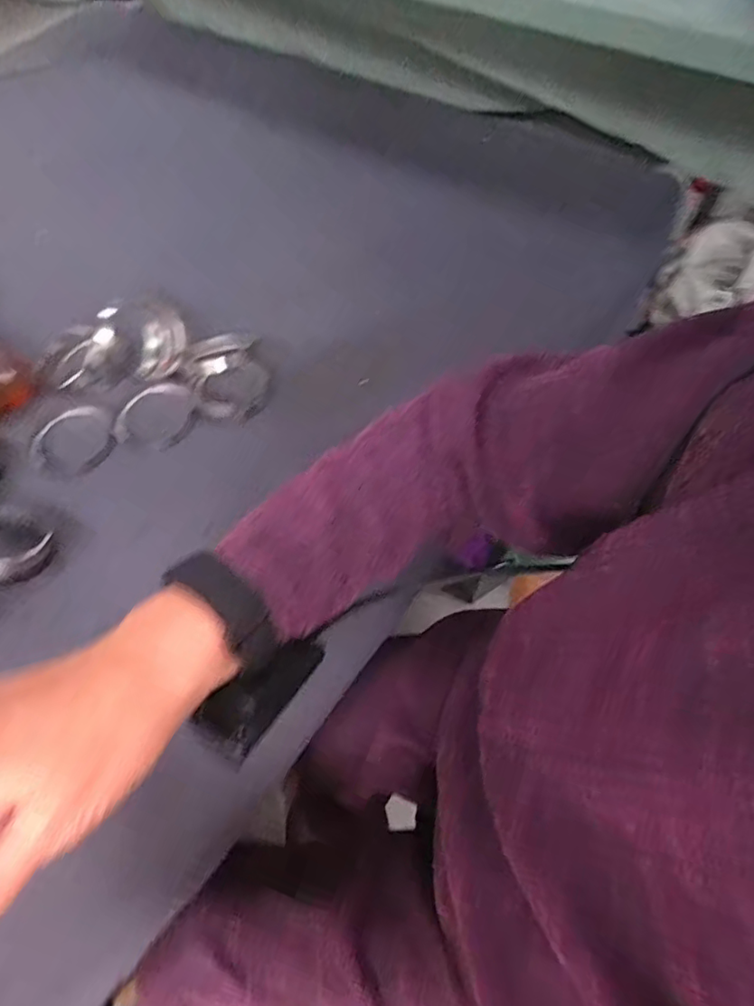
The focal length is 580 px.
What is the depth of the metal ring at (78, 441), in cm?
52.1
